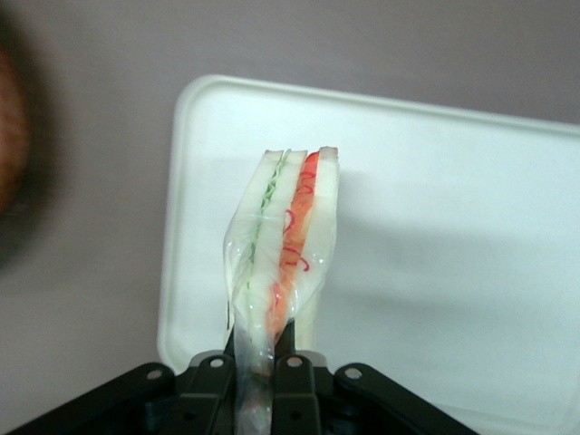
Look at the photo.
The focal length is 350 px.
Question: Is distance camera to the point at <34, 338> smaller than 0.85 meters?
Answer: Yep.

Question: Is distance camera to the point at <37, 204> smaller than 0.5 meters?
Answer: Yep.

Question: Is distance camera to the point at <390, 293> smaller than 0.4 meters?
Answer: Yep.

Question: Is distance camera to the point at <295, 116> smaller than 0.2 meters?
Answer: Nope.

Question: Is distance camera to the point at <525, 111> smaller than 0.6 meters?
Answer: Yep.

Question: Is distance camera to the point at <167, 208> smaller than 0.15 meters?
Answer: Nope.

